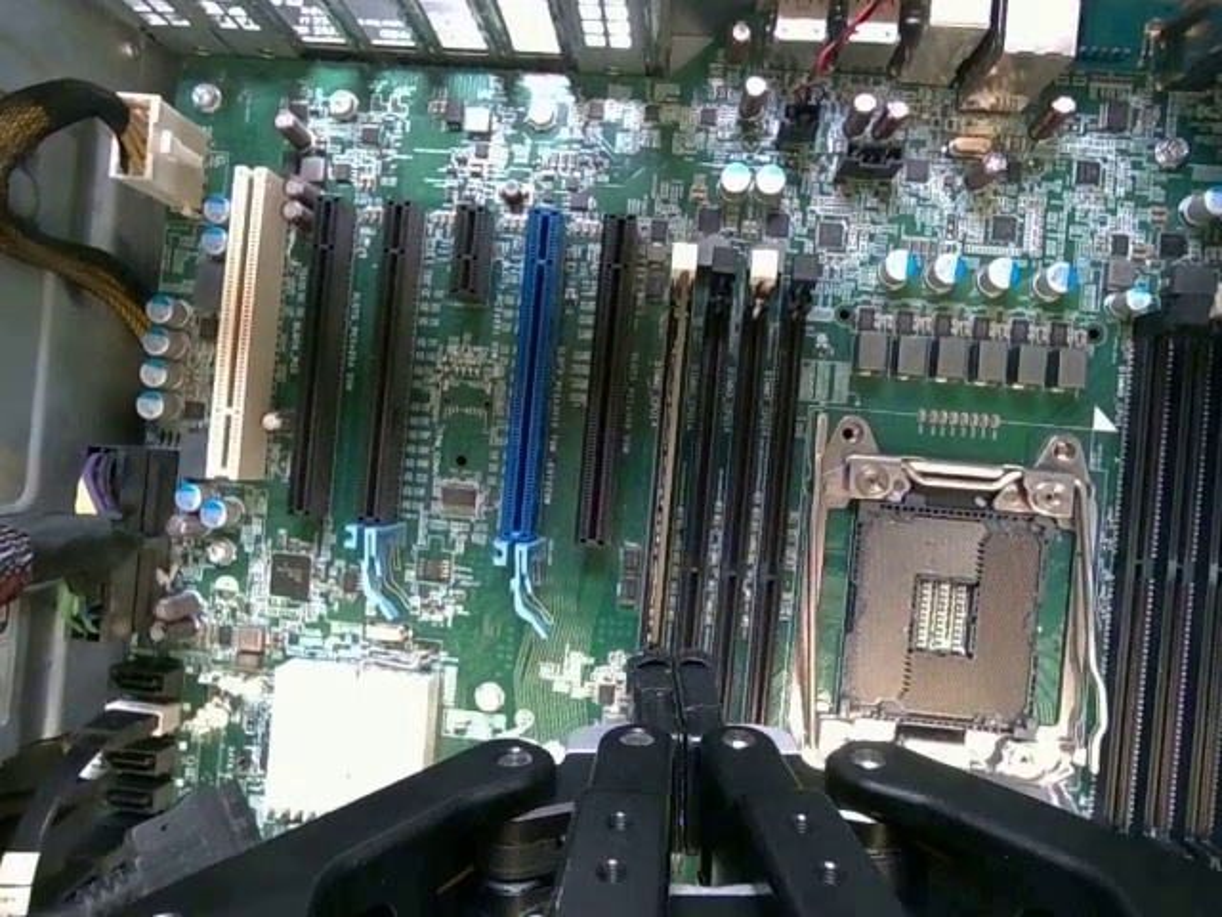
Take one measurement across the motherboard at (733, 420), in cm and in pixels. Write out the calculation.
Actual span ≈ 27.4 cm
Edge pixels: (148, 433), (1126, 412)
Span in the image = √((1126 - 148)² + (433 - 412)²) = 978 px
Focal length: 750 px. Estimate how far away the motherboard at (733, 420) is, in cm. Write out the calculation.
Depth = focal length × actual span / span in the image = 750 × 27.4 / 978 = 21.0 cm
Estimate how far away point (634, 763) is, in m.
0.10
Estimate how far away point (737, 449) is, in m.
0.20
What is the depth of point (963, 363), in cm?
19.7
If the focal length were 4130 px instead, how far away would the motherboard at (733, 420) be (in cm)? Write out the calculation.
Depth = focal length × actual span / span in the image = 4130 × 27.4 / 978 = 115.7 cm
